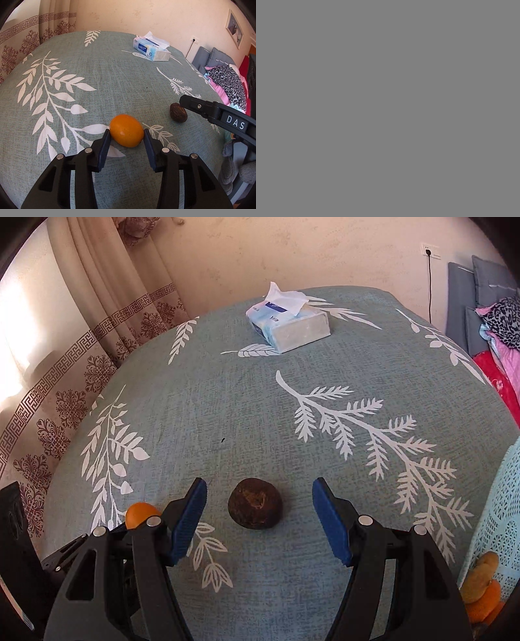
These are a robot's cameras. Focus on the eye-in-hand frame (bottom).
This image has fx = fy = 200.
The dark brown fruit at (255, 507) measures 4 centimetres across.
